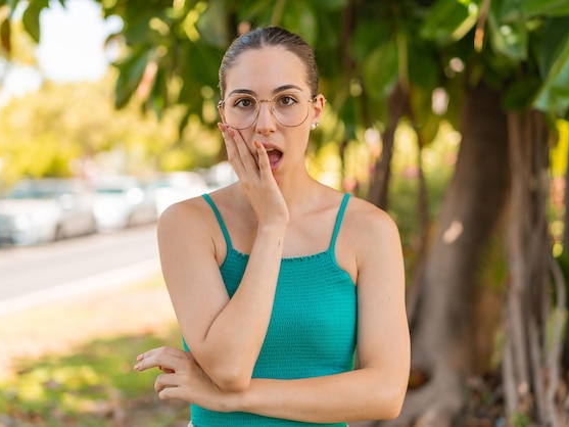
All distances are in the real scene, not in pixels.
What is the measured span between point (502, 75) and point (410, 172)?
523cm

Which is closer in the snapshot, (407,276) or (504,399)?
(504,399)

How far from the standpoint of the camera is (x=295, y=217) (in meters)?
1.93

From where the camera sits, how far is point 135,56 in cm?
330

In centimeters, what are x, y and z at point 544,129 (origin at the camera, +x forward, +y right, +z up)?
(425, 135, 44)

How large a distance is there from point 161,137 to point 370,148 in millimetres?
33275

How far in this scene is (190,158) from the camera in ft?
150

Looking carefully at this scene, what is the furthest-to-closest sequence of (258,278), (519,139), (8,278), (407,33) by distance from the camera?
(8,278) → (519,139) → (407,33) → (258,278)

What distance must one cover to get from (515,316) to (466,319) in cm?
49

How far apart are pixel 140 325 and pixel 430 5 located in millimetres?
6235

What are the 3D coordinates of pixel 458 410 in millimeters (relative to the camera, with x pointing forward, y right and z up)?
(4435, 937, -1061)

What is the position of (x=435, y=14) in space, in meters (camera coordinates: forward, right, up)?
(2.79, 0.51, 0.67)

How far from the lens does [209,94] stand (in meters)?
4.86

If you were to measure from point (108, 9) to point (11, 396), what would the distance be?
328 cm

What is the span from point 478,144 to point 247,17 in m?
2.06

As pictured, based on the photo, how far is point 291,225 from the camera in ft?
6.28

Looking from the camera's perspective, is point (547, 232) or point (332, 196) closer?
point (332, 196)

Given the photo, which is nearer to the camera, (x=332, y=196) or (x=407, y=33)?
(x=332, y=196)

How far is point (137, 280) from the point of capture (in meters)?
13.1

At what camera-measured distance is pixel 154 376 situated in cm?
676

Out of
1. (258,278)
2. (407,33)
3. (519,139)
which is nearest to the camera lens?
(258,278)

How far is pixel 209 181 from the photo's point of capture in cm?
3463

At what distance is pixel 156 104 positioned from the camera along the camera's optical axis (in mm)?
3801
